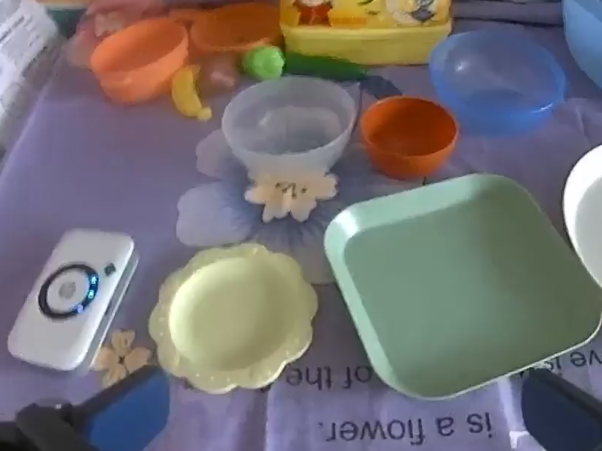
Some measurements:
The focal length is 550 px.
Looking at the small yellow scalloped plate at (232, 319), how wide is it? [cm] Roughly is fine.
10 centimetres
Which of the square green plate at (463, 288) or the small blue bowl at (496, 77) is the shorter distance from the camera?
the square green plate
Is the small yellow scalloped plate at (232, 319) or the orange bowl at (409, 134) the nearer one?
the small yellow scalloped plate
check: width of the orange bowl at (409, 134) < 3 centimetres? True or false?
false
